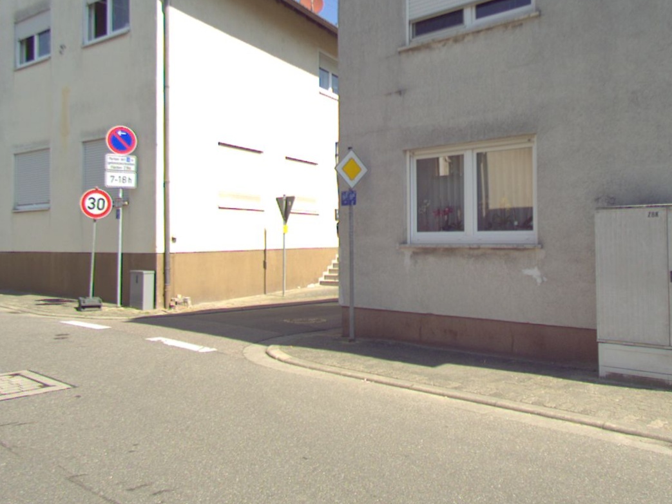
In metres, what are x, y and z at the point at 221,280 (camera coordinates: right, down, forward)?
(-2.70, 0.66, 15.70)

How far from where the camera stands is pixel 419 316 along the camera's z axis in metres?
8.71

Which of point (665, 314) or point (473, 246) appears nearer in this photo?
point (665, 314)

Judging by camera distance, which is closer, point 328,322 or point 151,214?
point 328,322

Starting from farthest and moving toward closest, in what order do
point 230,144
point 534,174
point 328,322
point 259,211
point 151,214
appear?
1. point 259,211
2. point 230,144
3. point 151,214
4. point 328,322
5. point 534,174

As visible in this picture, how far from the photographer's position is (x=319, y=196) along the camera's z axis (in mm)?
20069

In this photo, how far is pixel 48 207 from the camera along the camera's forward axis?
16886 mm

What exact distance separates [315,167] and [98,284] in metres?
7.40

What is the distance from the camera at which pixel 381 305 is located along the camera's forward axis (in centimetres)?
914

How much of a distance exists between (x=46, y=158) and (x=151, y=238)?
499 centimetres

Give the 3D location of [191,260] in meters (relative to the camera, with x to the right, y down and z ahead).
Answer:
(-3.21, 0.18, 14.79)

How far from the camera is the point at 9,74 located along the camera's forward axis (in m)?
18.1

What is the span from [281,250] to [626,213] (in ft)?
41.6

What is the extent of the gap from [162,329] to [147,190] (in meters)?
3.97

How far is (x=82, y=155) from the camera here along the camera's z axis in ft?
51.8

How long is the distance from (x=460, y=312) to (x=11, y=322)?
819cm

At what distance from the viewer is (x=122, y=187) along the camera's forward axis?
14.0m

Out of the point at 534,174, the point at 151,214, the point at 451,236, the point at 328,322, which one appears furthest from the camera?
the point at 151,214

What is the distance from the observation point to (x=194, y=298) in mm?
14879

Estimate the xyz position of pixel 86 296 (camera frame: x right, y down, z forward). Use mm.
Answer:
(-5776, 978, 15648)

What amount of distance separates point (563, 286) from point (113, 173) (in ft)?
33.1

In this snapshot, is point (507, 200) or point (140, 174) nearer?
point (507, 200)

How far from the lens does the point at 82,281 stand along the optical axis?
1569 cm
